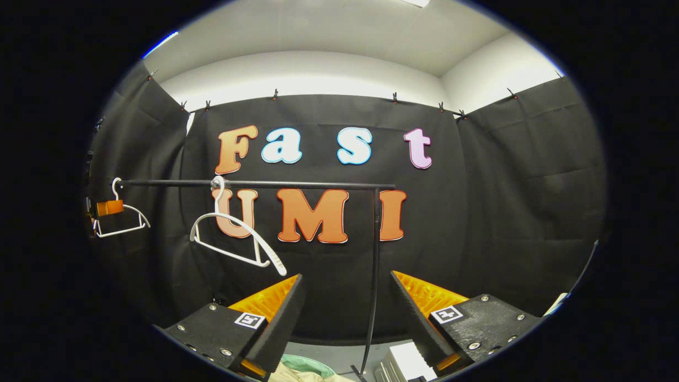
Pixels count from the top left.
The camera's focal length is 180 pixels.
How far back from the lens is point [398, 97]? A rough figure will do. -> 109 centimetres
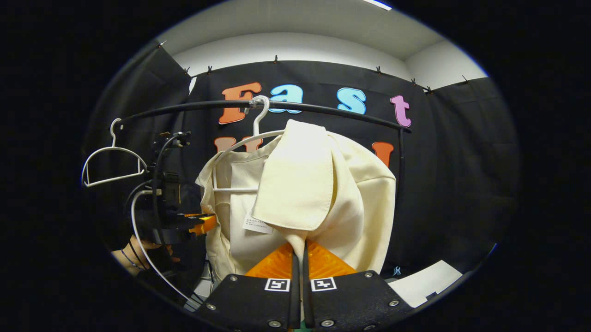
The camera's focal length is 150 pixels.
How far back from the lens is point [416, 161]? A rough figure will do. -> 85 centimetres
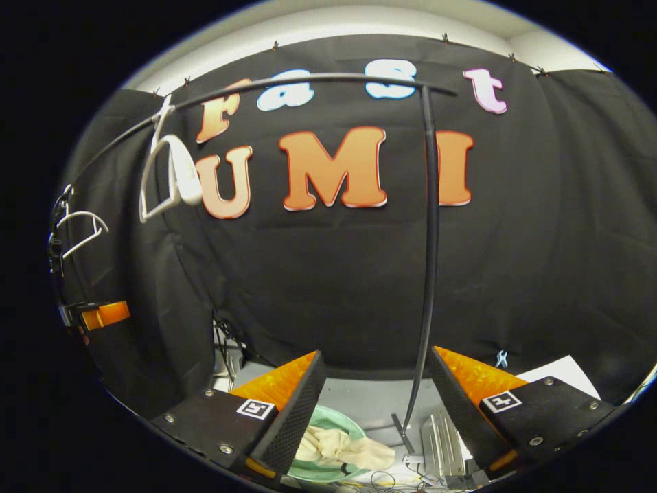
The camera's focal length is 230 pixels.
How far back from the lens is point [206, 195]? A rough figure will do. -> 83 centimetres
